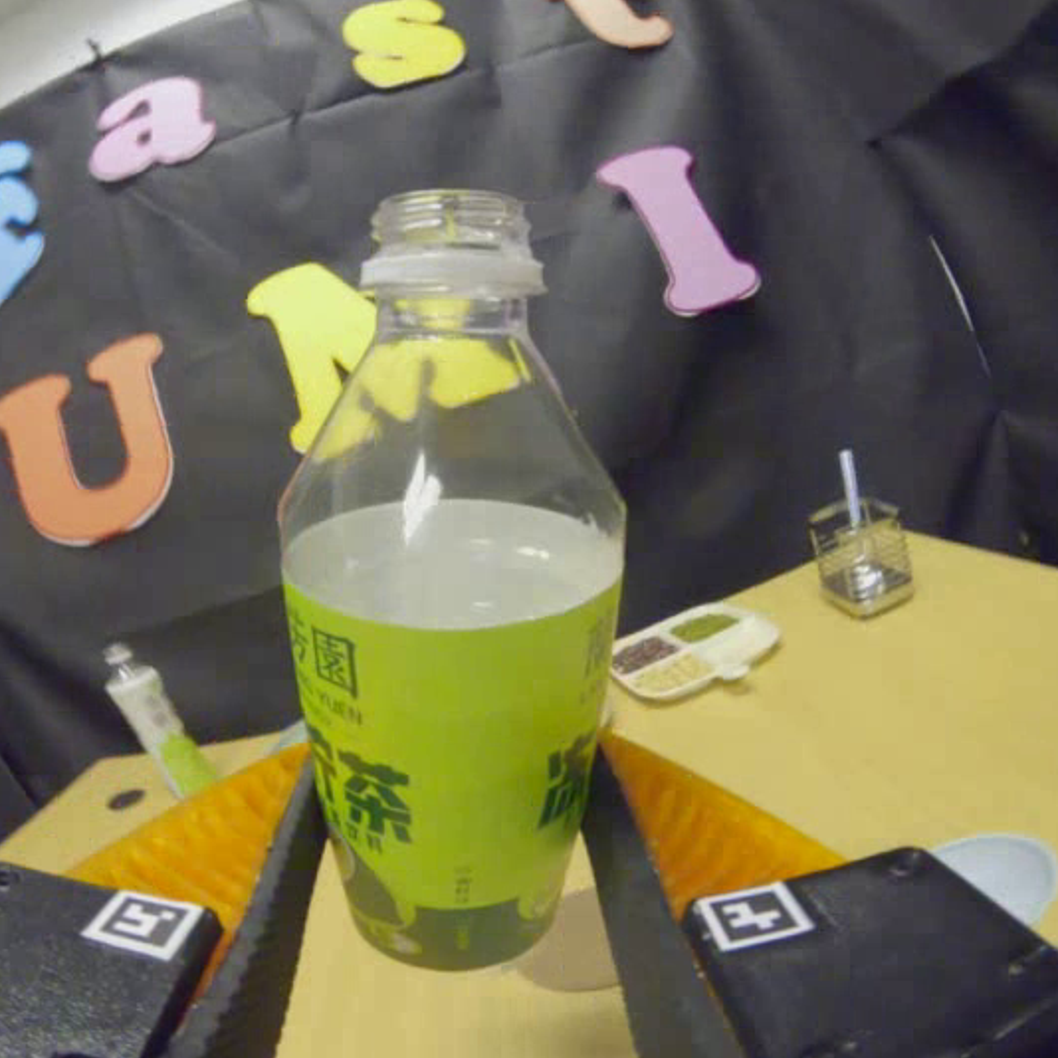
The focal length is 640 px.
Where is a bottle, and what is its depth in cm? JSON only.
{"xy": [450, 506], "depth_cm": 10.0}
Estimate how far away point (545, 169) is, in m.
0.827
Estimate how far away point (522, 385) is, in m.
0.110
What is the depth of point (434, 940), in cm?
11.5
